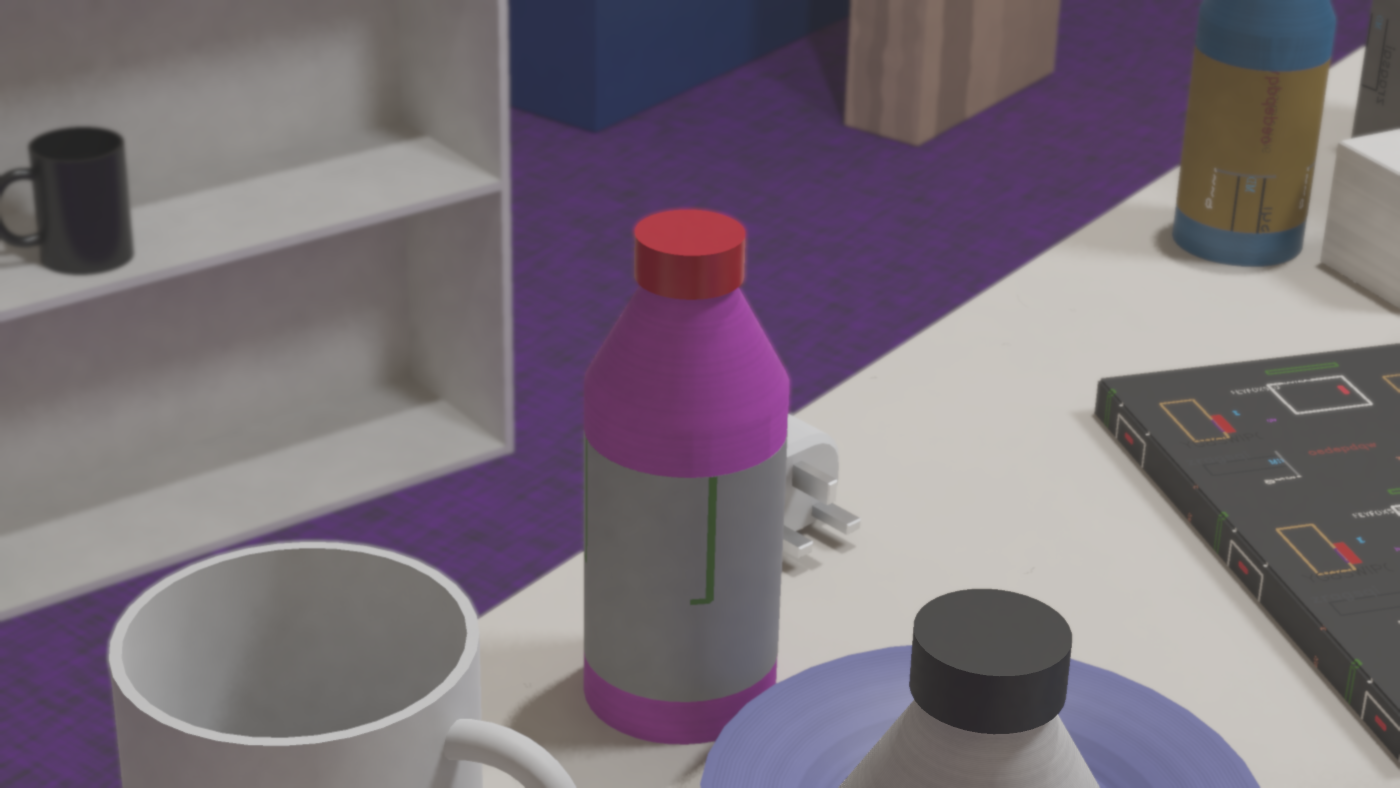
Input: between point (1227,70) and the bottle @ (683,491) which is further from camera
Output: point (1227,70)
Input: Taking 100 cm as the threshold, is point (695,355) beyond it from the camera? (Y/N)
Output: N
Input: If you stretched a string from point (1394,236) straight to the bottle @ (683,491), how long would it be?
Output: about 41.4 cm
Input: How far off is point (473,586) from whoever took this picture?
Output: about 202.8 cm
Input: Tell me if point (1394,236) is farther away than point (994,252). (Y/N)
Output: N
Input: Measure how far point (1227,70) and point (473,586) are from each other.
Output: about 114.7 cm
